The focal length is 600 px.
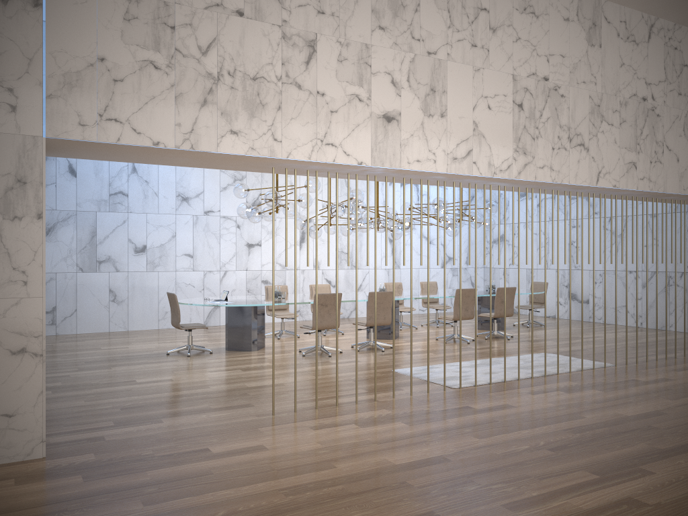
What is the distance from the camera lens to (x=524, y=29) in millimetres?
7215

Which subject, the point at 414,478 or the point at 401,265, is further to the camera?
the point at 401,265

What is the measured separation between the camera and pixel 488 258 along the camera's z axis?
57.0 ft

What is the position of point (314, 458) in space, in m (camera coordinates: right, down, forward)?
(-0.23, 1.56, 4.62)

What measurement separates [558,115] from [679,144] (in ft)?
8.52

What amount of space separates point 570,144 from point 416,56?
2.54m

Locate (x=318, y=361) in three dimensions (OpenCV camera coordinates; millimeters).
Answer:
(-379, 1550, 8953)

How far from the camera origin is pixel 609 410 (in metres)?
6.06

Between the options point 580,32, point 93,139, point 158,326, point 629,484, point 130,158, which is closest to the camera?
point 629,484

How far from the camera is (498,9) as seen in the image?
701 centimetres

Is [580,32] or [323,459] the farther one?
[580,32]

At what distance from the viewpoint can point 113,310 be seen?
40.8 feet

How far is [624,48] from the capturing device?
8162 millimetres

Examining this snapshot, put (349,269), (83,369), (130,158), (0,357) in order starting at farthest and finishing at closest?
(349,269), (83,369), (130,158), (0,357)

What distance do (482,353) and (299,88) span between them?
5.76m

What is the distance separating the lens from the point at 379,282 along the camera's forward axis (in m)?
15.7

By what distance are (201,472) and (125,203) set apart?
30.7 ft

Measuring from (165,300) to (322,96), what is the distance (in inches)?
331

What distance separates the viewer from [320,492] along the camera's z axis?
13.0 ft

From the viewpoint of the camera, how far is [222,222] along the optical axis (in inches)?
535

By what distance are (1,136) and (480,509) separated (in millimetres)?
4305

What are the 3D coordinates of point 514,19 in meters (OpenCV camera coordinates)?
(2.05, -2.86, 7.14)

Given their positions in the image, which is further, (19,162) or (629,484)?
(19,162)
